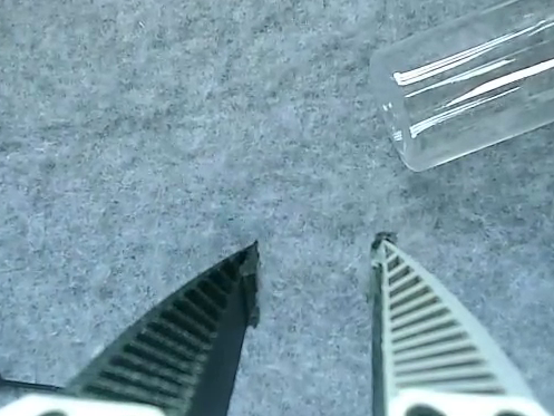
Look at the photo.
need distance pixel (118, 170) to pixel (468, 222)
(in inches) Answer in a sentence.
It comes to 5.3 inches.

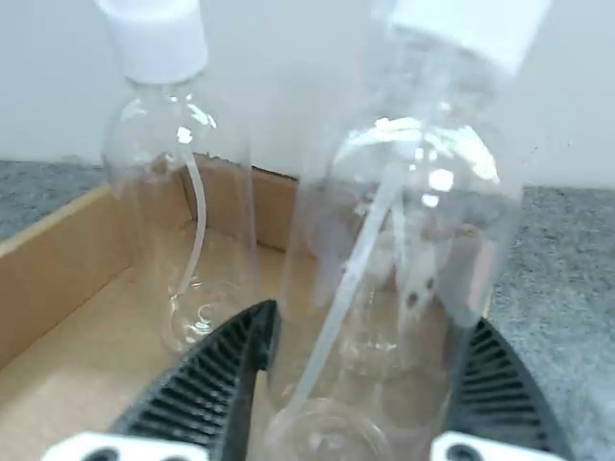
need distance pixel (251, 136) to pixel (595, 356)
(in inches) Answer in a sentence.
It comes to 7.9 inches.

